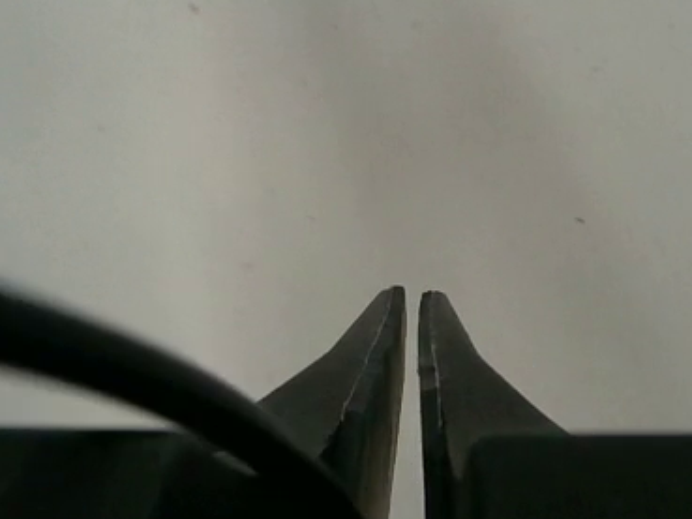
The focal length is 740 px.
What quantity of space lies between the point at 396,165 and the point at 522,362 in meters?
0.138

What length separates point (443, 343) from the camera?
0.111 metres

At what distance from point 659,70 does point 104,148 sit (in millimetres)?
348

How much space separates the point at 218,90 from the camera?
0.479 metres

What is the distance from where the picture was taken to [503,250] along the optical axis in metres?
0.403

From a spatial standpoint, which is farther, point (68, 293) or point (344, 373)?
point (68, 293)

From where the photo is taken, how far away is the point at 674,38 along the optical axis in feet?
1.425

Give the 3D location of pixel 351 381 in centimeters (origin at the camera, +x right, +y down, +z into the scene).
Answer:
(0.1, 1.6, 9.7)

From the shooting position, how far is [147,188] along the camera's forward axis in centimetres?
46.0

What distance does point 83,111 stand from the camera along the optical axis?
1.612 feet

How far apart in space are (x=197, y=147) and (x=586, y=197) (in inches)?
9.33

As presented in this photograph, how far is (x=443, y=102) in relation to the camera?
0.446 metres

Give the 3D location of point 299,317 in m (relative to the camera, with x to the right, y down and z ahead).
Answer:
(-0.024, 0.031, 0.410)

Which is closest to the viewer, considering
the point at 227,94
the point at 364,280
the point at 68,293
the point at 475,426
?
the point at 475,426

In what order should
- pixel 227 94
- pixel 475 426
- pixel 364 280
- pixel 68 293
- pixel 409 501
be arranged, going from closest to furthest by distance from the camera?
pixel 409 501 → pixel 475 426 → pixel 364 280 → pixel 68 293 → pixel 227 94

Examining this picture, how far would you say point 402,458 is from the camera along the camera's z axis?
1.215 ft

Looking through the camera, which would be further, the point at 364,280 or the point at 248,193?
the point at 248,193

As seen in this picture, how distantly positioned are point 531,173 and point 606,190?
0.044 meters

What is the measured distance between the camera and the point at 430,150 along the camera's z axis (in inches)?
17.10

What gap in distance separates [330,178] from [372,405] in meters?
0.353

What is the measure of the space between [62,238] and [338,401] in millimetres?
404

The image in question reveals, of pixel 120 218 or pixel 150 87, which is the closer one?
pixel 120 218

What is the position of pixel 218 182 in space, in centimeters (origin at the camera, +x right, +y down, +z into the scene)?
(-7.5, -4.6, 45.3)
